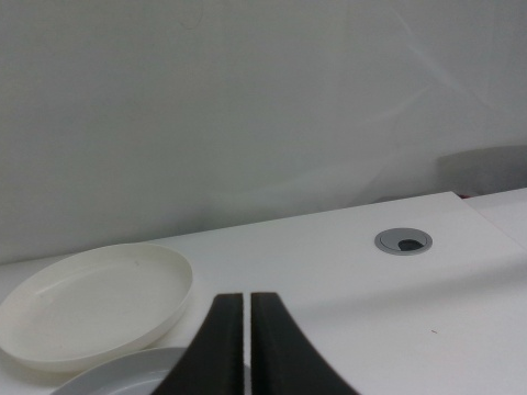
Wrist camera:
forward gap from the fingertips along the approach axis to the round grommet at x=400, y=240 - 0.374 meters
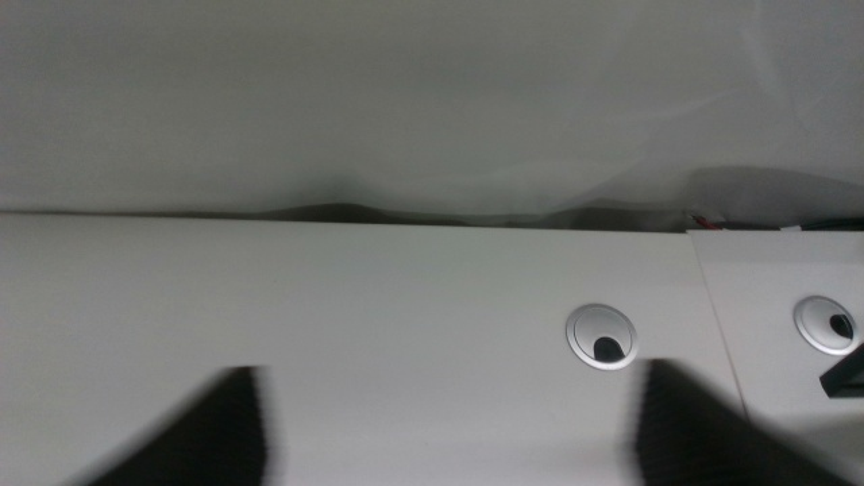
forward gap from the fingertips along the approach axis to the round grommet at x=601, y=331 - 0.324 meters
